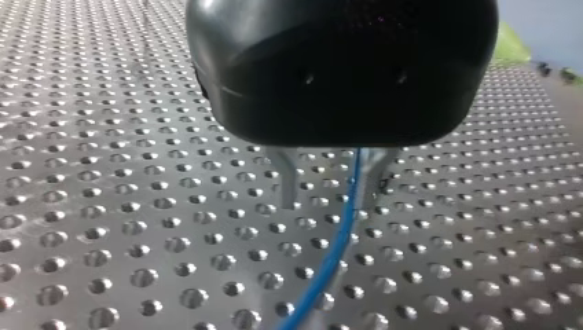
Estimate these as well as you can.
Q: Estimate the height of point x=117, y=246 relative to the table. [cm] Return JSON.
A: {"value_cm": 0.0}
